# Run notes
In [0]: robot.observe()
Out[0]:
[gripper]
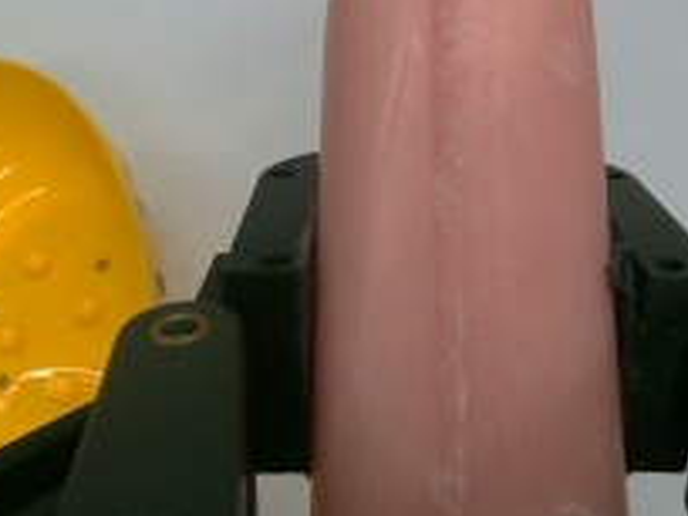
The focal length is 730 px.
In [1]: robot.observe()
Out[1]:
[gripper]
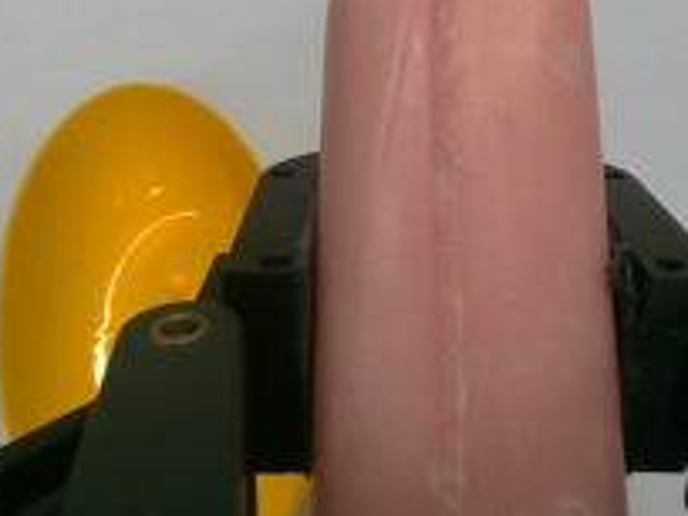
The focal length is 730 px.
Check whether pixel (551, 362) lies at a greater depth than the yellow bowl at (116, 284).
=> no
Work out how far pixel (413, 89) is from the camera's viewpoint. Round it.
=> about 9 cm
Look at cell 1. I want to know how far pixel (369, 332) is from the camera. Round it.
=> about 8 cm
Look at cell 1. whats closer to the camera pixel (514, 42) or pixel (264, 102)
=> pixel (514, 42)
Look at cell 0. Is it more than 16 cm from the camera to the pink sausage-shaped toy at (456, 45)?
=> no
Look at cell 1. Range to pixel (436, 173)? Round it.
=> about 8 cm
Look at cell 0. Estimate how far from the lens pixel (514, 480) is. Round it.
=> about 7 cm
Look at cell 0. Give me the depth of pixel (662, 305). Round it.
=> about 8 cm
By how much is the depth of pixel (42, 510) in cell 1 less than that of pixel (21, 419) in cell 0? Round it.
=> 12 cm
